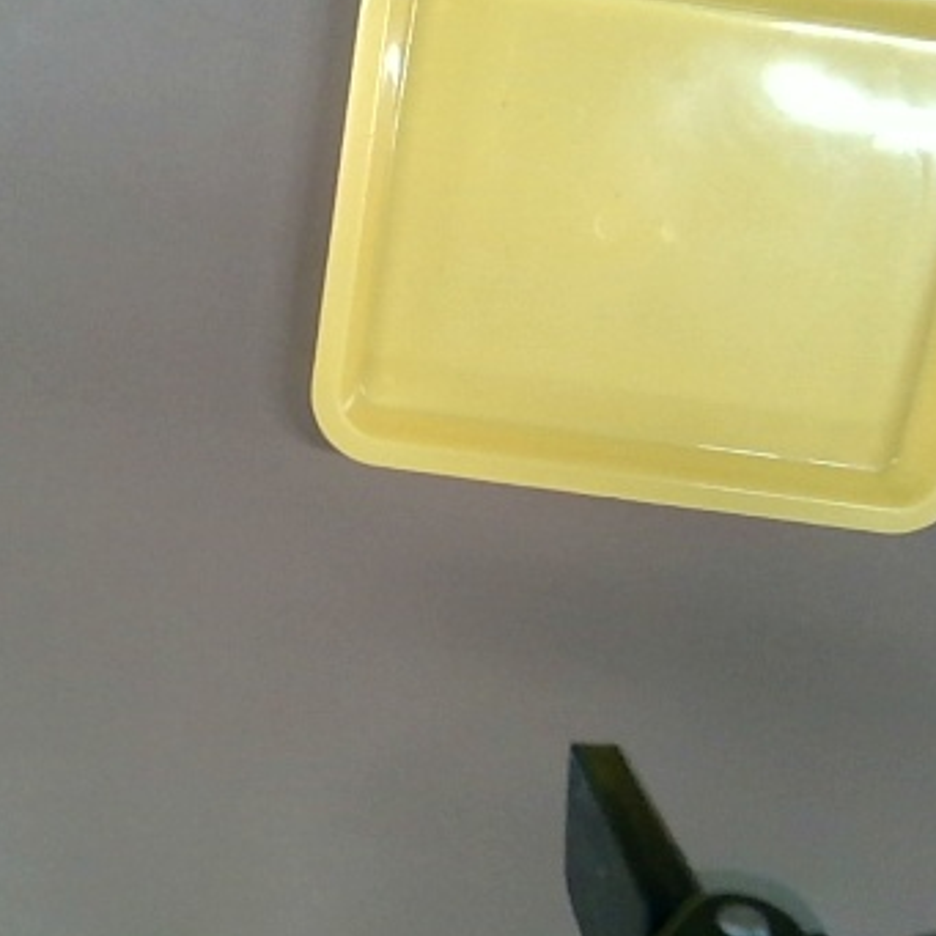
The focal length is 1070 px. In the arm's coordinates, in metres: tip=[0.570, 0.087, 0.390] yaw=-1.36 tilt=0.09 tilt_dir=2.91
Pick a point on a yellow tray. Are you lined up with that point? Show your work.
Yellow tray: pixel (693, 207)
Where the gripper would land: (335, 352)
Offset right in the image ≈ 0.177 m
Offset up in the image ≈ 0.069 m
Image right, in the arm's axes = (cos(yaw), sin(yaw)) = (cos(-1.36), sin(-1.36)) = (0.209, -0.978)
Image up, in the arm's axes = (-sin(yaw), cos(yaw)) = (0.978, 0.209)
Move = offset right × image right + offset up × image up = 0.177 × (0.209, -0.978) + 0.069 × (0.978, 0.209) = (0.104, -0.159) m
Target = tip + move = (0.570, 0.087) + (0.104, -0.159) = (0.674, -0.072) m
Length of the move = √(0.104² + (-0.159)²) = 0.190 m
Lined up (within 0.02 m)? 0.190 ≥ 0.02, so no
